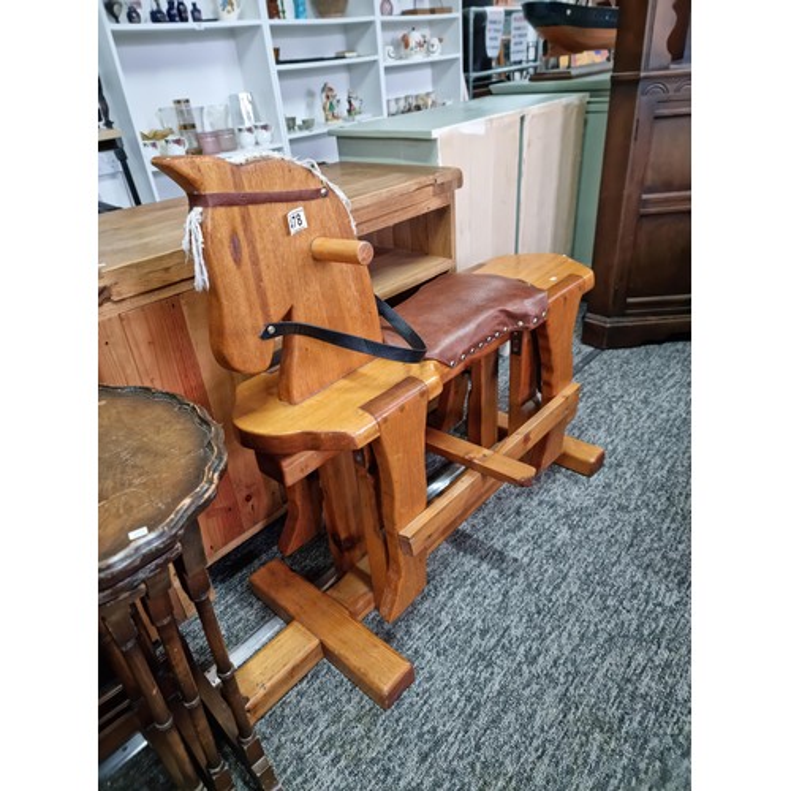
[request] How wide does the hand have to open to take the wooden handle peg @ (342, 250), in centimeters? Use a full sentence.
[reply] Measured across, the wooden handle peg @ (342, 250) comes to 3.6cm.
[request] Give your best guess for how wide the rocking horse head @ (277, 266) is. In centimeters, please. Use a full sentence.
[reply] The physical width of the rocking horse head @ (277, 266) comes out to 26.1cm.
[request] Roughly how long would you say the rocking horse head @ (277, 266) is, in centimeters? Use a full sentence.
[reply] Judging from the image, the rocking horse head @ (277, 266) is about 39.9cm long.
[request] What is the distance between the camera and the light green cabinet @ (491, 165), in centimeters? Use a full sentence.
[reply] The distance between the lens and the light green cabinet @ (491, 165) is 200.2cm.
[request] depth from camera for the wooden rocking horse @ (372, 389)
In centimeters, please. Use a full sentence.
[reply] The estimated depth of the wooden rocking horse @ (372, 389) from the camera is 123.5cm.
